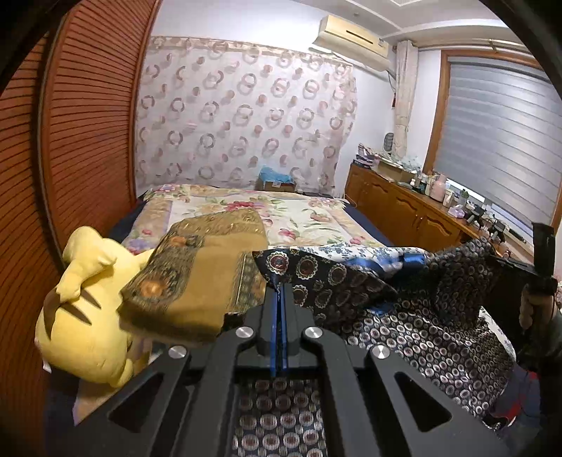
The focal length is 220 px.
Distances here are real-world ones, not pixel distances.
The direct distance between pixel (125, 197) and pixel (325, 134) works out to 1.8 metres.
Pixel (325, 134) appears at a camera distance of 2.0 metres.
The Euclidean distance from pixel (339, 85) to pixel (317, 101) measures 0.3 metres.
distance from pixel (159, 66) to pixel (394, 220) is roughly 2.5 metres
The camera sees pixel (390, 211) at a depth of 1.7 metres.
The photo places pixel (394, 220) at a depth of 1.7 metres.
